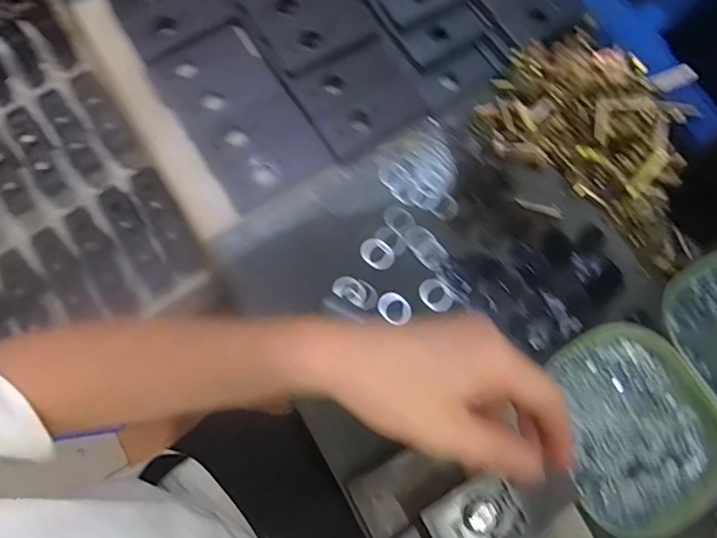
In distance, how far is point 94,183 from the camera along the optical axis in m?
0.647

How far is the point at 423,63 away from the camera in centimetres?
50.7

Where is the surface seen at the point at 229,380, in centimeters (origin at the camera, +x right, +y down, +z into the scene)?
(-8.1, 7.0, 32.0)

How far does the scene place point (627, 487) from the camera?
1.363ft

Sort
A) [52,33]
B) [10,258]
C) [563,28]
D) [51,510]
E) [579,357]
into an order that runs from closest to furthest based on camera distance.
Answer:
[51,510] → [579,357] → [563,28] → [10,258] → [52,33]

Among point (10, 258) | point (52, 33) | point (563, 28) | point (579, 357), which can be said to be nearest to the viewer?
point (579, 357)

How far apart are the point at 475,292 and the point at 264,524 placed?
32.8cm

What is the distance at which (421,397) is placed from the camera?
11.09 inches

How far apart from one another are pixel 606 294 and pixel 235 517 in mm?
429

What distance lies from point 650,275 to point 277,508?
43.5 centimetres

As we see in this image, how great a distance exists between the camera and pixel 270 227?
47.7cm

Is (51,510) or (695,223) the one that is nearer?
(51,510)

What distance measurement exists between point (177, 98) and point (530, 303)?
0.394 m

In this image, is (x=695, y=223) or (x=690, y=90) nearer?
(x=690, y=90)

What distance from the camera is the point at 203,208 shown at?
0.481m

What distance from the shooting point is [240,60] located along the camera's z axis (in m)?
0.511

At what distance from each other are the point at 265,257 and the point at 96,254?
11.24 inches

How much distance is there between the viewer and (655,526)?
396mm

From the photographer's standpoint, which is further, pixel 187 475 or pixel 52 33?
pixel 52 33

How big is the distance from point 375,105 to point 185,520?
41.8cm

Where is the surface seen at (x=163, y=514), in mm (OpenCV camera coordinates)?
(-161, 203, 421)

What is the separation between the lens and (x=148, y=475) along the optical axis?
51.9cm

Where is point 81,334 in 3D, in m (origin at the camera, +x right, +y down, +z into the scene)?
(-0.187, 0.044, 0.343)
